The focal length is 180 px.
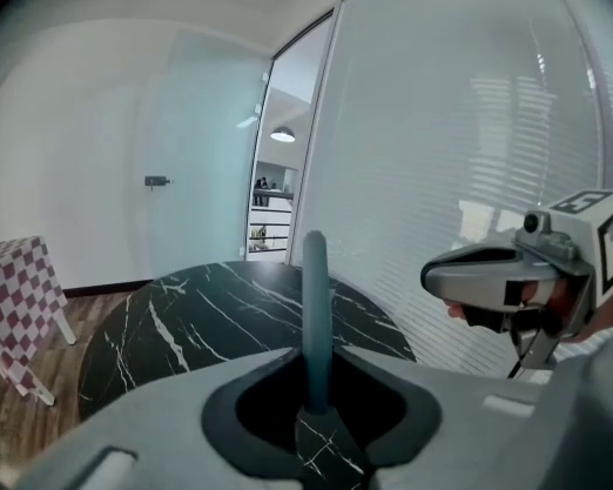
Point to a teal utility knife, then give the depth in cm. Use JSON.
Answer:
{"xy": [314, 308], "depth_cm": 10.3}

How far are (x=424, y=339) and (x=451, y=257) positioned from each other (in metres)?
0.476

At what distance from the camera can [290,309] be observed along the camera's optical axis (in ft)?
1.563

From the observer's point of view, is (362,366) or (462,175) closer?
(362,366)

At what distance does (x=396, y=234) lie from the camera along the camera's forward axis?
1.764 ft

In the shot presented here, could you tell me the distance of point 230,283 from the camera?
555mm

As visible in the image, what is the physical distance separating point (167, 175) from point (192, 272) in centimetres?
117.1

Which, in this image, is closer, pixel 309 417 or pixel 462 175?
pixel 309 417

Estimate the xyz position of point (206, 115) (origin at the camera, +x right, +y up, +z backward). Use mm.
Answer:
(-843, 1095, -1234)

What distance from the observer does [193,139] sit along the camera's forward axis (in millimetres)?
1248

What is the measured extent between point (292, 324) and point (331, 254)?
0.414 meters

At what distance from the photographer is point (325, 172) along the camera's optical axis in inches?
31.32

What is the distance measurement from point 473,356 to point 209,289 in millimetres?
804

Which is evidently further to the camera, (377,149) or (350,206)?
(350,206)

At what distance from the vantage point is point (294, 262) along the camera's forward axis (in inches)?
39.45

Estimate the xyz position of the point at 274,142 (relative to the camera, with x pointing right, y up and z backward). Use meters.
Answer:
(-0.718, 2.248, -3.654)

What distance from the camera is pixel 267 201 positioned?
2.327m

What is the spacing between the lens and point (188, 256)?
59.91 inches
